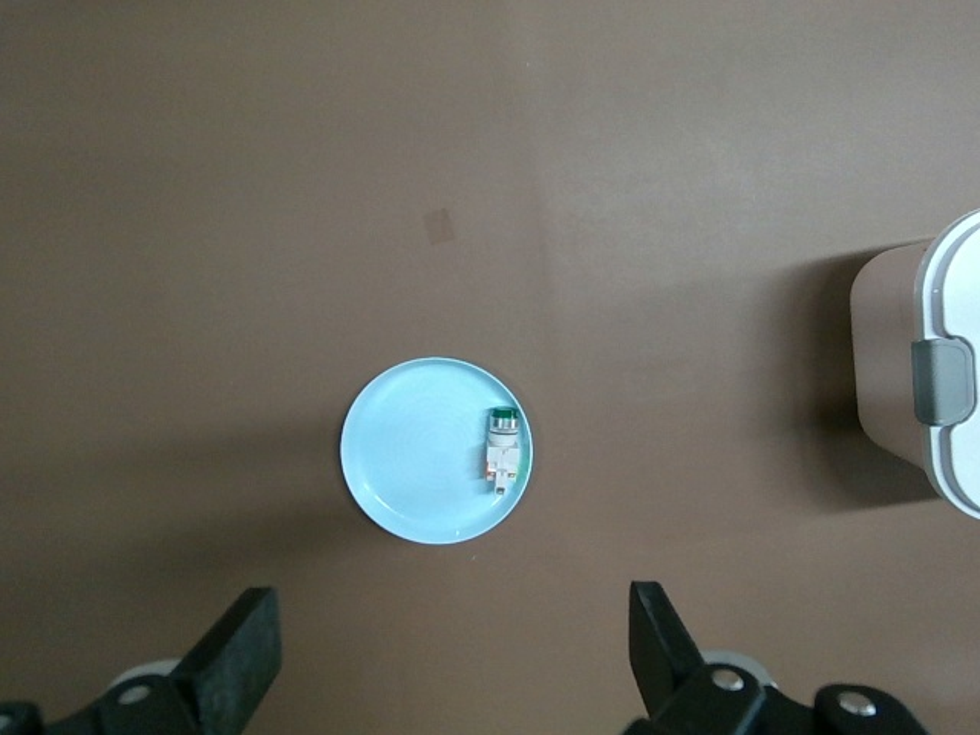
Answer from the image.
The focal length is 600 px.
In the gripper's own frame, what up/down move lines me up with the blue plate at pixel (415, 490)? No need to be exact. 9 centimeters down
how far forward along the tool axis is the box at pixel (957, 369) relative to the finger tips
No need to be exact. 27 centimeters
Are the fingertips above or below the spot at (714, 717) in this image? above
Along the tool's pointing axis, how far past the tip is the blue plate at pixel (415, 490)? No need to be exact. 42 centimeters
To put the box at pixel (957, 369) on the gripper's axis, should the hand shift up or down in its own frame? up
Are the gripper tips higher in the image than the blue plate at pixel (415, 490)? no
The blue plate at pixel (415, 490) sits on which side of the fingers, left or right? left
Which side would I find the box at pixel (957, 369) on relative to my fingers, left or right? right
